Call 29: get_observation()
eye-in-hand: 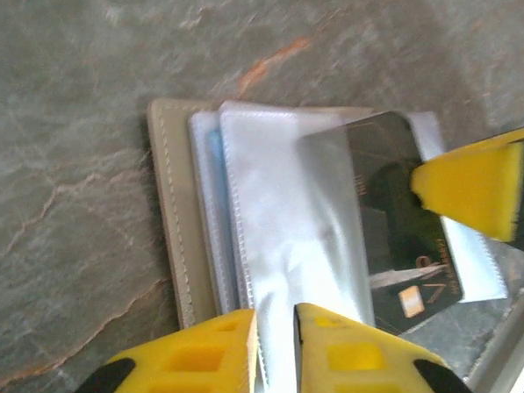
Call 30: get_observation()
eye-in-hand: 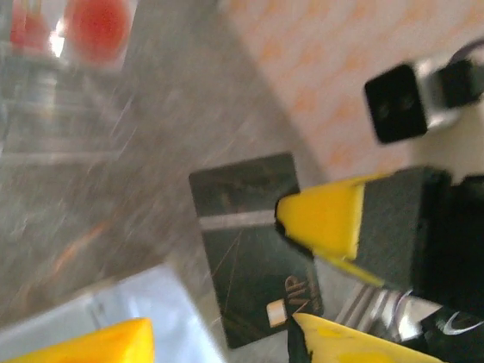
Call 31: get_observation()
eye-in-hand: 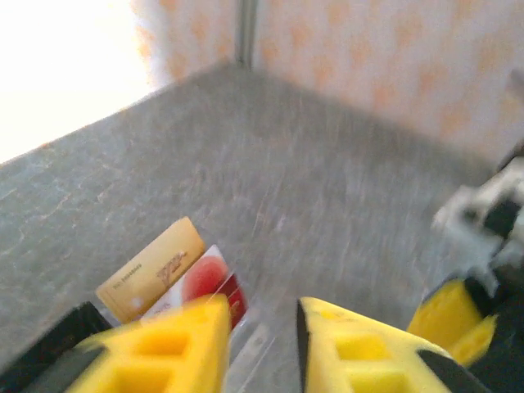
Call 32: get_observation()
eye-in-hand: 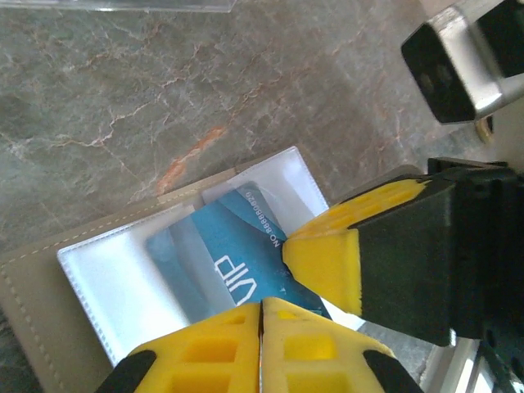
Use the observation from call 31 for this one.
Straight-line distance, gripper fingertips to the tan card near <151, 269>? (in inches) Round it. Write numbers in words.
Seven inches

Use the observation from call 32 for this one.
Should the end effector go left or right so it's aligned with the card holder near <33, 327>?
Left

